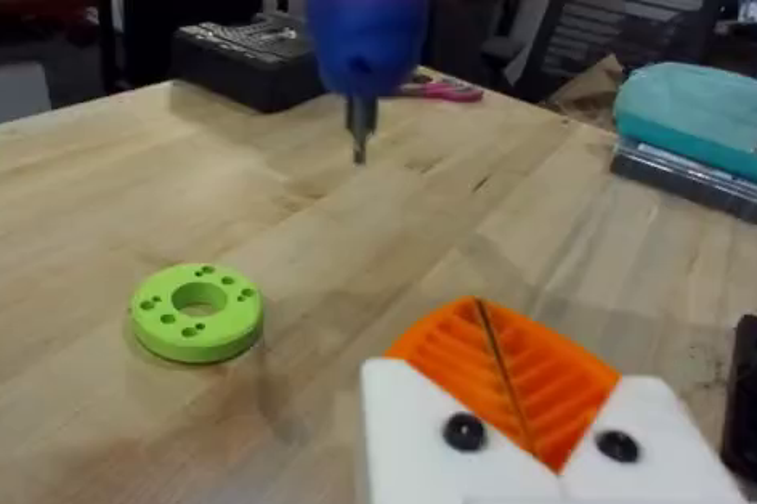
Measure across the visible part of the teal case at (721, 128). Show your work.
Physical size ≈ 11.2 cm
Edges: (709, 165), (739, 76)
Size in the image = √((739 − 709)² + (165 − 76)²) = 94 px
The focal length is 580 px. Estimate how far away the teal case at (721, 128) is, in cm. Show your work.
Distance = focal length × physical size ÷ size in the image = 580 × 11.2 ÷ 94 = 69.1 cm
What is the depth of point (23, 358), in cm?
36.2
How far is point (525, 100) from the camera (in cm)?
179.3
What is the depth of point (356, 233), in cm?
53.9
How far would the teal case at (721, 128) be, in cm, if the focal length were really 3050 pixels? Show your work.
Distance = focal length × physical size ÷ size in the image = 3050 × 11.2 ÷ 94 = 363.4 cm
